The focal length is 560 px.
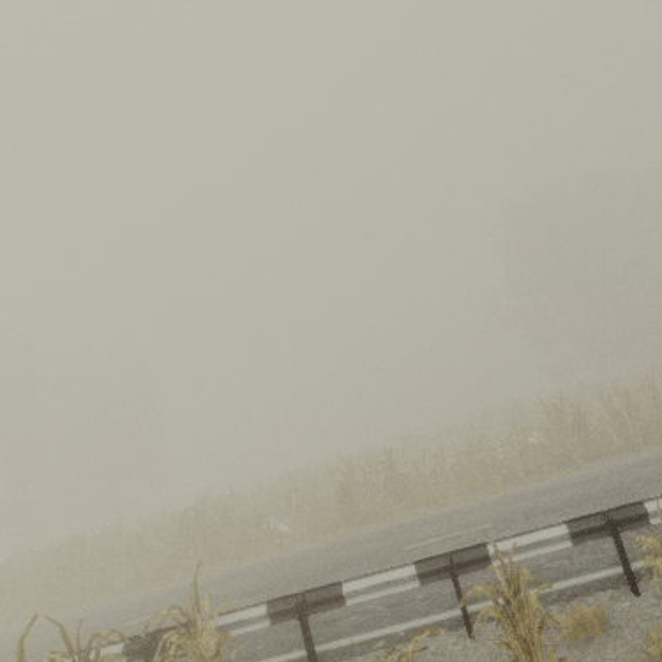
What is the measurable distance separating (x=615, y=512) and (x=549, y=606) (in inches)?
55.3

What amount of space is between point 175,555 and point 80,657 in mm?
13763

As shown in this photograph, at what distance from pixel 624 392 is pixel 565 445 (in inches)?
97.3

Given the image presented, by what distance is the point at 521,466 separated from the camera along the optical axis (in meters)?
16.3

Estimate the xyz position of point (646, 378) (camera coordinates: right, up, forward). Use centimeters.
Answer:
(1570, -235, 2680)

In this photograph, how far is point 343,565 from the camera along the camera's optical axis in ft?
36.7

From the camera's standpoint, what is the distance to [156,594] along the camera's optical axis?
14.6m

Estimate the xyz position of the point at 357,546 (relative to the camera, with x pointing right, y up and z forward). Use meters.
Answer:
(0.65, -4.75, 12.66)

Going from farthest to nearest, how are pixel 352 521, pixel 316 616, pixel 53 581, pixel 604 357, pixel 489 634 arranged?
pixel 604 357 → pixel 53 581 → pixel 352 521 → pixel 316 616 → pixel 489 634

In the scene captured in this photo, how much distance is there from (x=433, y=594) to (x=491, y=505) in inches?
197

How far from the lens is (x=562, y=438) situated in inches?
629

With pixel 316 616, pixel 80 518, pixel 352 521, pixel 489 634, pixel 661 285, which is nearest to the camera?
pixel 489 634

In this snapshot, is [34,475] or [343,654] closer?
[343,654]

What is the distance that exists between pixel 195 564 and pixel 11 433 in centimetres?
3100

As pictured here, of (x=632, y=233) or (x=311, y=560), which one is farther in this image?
(x=632, y=233)

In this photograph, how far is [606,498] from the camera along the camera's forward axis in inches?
396

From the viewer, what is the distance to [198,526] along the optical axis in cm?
1898

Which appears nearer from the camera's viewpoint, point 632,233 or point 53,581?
point 53,581

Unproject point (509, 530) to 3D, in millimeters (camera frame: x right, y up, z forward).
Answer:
(3228, -3557, 9995)
